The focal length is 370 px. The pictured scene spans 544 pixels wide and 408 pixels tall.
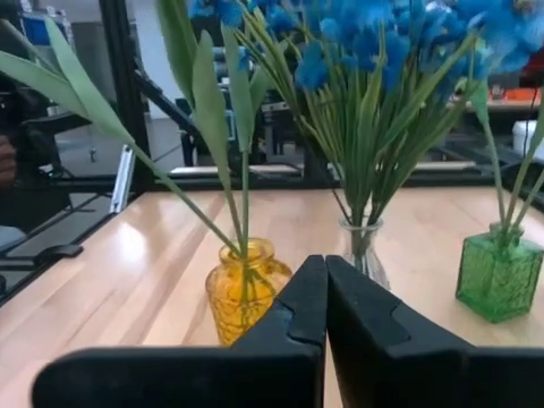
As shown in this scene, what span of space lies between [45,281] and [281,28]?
0.422 metres

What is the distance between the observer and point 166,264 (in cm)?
48.8

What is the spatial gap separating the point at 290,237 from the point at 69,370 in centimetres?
51.1

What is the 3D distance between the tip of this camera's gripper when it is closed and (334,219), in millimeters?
497

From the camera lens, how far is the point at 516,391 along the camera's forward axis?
0.034 metres

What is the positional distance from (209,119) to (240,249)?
135 mm

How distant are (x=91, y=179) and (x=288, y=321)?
85.9 cm

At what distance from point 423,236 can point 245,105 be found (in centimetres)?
35.5

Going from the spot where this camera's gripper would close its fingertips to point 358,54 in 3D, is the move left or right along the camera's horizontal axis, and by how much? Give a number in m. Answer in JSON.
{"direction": "right", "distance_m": 0.028}

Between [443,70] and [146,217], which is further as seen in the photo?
[146,217]

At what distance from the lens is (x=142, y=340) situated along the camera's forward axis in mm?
351

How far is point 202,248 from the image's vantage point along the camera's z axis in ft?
1.718

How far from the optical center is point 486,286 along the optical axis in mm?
335

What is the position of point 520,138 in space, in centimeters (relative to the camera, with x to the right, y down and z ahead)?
(179.7, -47.1, 252.4)

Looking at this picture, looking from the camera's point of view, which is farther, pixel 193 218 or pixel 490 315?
pixel 193 218

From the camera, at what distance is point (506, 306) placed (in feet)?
1.087

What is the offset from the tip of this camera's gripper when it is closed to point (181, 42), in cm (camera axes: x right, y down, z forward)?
(-5.9, -9.6, 6.8)

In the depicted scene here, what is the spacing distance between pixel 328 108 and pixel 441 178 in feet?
1.817

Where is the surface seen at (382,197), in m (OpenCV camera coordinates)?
(0.086, -0.005, 0.280)

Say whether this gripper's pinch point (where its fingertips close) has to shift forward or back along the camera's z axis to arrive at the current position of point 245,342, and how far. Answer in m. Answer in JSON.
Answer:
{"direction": "back", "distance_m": 0.051}

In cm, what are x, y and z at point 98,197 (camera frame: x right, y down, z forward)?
(-36.4, -1.3, 78.4)

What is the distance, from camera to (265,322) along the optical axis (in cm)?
6.5

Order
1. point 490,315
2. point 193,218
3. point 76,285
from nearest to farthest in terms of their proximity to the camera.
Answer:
point 490,315 < point 76,285 < point 193,218

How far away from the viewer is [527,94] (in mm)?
2928

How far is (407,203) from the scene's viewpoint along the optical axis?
2.111 feet

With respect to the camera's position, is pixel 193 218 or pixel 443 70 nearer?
pixel 443 70

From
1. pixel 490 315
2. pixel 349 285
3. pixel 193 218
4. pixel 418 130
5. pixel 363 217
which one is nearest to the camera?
pixel 349 285
